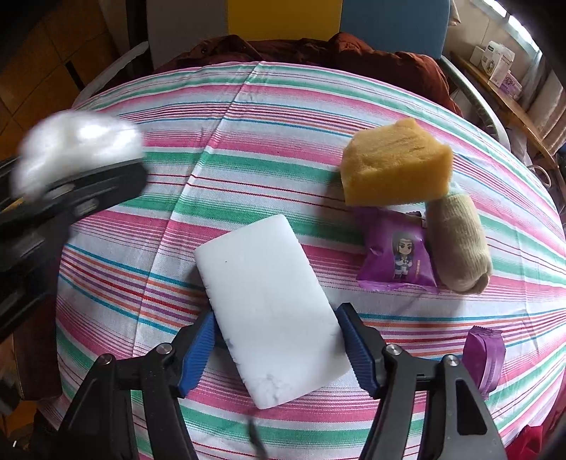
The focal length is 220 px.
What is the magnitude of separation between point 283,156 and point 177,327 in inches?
5.63

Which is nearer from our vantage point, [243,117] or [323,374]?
[323,374]

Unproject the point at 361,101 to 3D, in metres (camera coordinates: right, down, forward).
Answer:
(0.094, -0.164, 0.190)

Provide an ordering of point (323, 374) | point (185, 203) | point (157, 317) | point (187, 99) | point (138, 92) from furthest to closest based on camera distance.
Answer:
1. point (138, 92)
2. point (187, 99)
3. point (185, 203)
4. point (157, 317)
5. point (323, 374)

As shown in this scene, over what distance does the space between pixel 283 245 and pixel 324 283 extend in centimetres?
3.6

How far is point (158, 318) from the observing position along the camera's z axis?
4.59 inches

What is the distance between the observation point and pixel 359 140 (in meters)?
0.126

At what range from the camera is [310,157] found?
15.9 centimetres

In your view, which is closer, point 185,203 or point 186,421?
point 186,421

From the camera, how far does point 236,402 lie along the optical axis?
10.1 cm

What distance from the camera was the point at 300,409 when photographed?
0.100 meters

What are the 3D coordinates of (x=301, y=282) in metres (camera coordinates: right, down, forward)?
(0.012, 0.017, 0.107)

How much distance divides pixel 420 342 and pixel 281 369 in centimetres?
9.7

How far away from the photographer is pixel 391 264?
0.343 feet

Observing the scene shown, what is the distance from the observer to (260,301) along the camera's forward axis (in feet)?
0.341

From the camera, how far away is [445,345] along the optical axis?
11.1 cm

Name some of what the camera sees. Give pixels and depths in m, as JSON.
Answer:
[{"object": "white rectangular foam block", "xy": [269, 304], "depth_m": 0.103}, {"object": "sock", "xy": [458, 240], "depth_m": 0.098}, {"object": "striped sheet", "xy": [283, 116], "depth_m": 0.176}, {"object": "yellow sponge wedge", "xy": [396, 166], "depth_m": 0.100}, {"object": "purple packet", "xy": [396, 254], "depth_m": 0.105}]

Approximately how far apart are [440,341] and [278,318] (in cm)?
12.2
